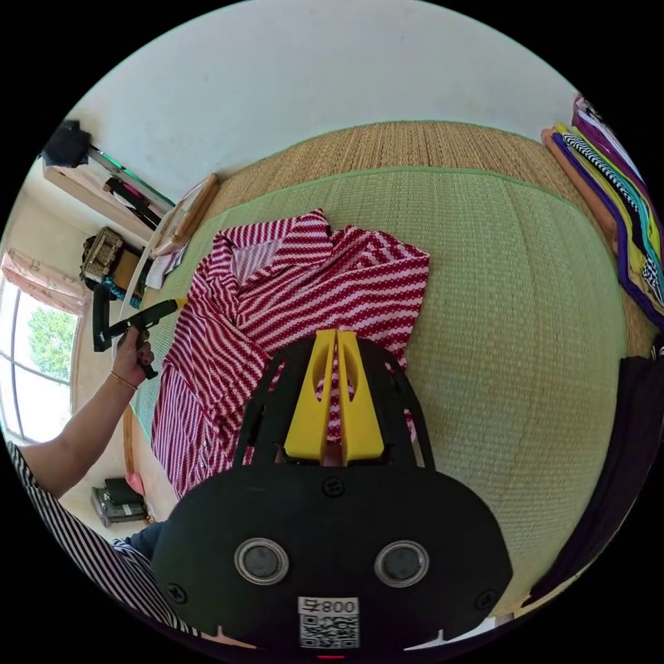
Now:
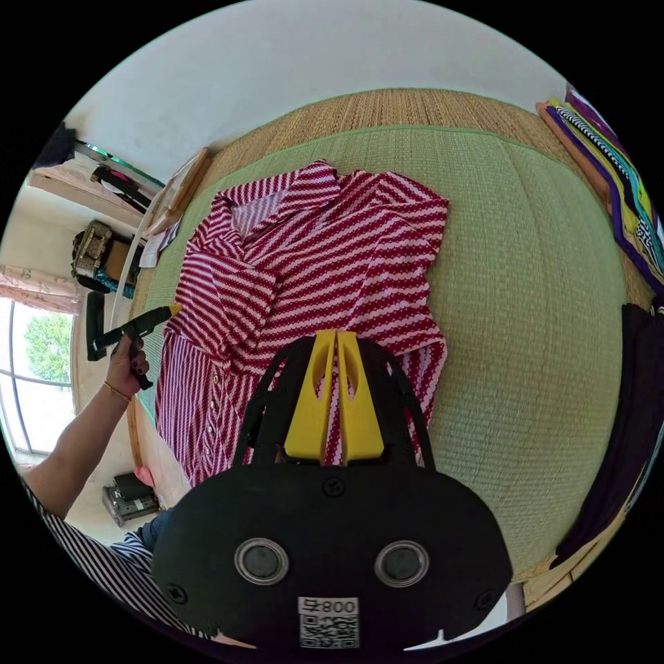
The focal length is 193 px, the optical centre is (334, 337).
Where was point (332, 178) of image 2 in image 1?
[324, 234]
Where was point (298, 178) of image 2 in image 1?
[293, 230]
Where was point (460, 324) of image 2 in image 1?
[438, 397]
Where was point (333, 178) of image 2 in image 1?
[325, 235]
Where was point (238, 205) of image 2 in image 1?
[238, 247]
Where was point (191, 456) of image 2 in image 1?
[183, 483]
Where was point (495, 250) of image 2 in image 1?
[484, 317]
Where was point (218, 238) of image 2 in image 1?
[217, 278]
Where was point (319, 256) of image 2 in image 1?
[307, 318]
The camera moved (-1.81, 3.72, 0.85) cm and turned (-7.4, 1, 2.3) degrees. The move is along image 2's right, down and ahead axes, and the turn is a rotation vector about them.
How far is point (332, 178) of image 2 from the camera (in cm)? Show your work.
Match in image 1: (324, 234)
Lens distortion: too large to triangulate
Depth by eye ≈ 18.0 cm
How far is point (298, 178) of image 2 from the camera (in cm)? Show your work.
Match in image 1: (293, 230)
Lens distortion: too large to triangulate
Depth by eye ≈ 19.7 cm
